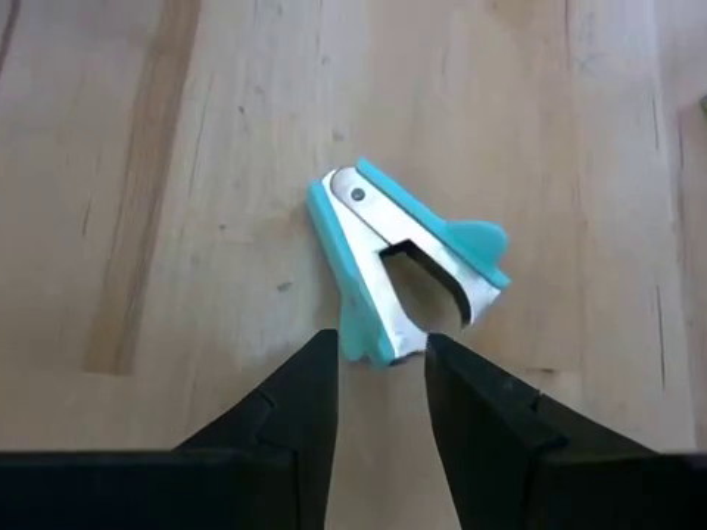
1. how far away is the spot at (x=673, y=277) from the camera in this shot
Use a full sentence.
The spot at (x=673, y=277) is at a depth of 0.174 meters.
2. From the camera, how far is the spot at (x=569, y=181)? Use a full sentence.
The distance from the camera to the spot at (x=569, y=181) is 0.168 meters.
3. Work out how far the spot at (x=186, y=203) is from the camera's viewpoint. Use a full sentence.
The spot at (x=186, y=203) is at a depth of 0.124 meters.
